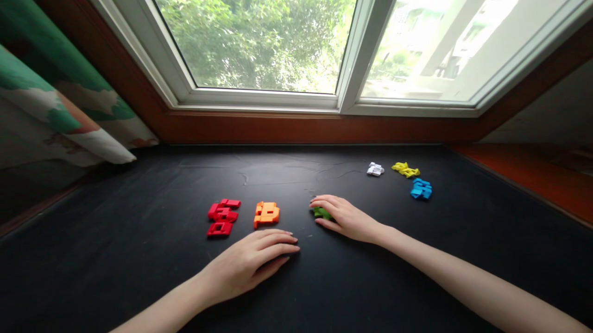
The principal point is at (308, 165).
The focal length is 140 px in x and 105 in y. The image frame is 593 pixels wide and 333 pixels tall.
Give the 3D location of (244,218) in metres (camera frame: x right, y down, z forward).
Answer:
(-0.134, 0.147, 0.303)

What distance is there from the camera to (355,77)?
0.403 metres

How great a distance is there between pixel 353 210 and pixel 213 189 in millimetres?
334

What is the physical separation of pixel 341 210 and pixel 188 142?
57.9 centimetres

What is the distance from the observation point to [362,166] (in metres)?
0.487

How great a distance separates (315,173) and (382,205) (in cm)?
20.4

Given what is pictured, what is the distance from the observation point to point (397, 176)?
1.496 ft

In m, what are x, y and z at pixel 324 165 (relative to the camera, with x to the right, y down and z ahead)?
(0.051, -0.004, 0.472)

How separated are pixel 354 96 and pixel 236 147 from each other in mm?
452

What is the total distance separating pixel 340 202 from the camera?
30.2 cm

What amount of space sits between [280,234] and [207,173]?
303 millimetres

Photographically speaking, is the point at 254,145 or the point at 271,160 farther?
the point at 254,145

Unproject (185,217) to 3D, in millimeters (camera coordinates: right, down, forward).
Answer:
(-249, 138, 293)

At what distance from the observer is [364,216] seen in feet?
0.918

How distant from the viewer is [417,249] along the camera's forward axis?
23.1 cm

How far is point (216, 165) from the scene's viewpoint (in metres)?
0.432

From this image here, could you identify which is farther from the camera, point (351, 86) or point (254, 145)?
point (254, 145)

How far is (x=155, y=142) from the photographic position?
45.8 centimetres

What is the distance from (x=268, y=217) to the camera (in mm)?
294

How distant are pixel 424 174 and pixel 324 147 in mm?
361
